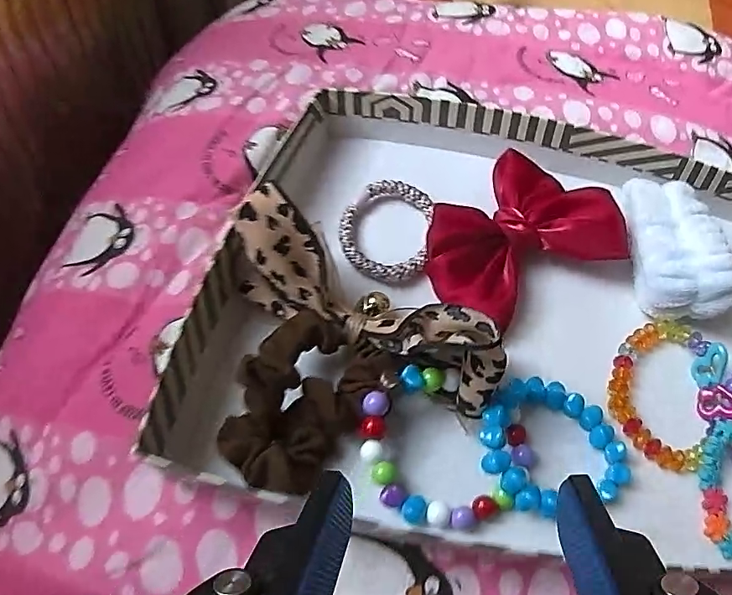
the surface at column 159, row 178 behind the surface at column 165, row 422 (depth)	0.108 m
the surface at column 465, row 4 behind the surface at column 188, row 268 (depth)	0.130 m
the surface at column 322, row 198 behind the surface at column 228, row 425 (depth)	0.091 m
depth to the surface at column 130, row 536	0.183 m
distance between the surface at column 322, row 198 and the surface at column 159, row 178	0.105 m
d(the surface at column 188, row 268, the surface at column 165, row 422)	0.098 m
